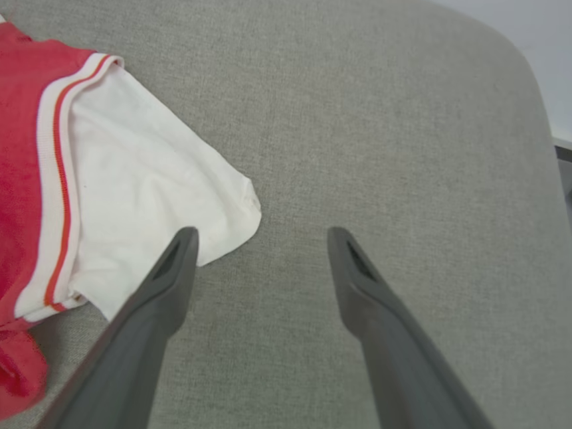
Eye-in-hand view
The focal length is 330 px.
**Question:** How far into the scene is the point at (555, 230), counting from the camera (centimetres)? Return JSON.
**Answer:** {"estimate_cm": 26.5}

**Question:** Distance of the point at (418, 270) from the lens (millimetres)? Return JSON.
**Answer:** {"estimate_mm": 211}

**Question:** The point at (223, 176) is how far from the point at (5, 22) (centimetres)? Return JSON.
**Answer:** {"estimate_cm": 16.9}

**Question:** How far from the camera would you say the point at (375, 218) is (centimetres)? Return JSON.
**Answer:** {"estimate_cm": 21.5}

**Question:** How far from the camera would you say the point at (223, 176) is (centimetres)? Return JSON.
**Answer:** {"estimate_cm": 18.3}

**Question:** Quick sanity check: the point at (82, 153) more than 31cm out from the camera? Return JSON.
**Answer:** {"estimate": false}

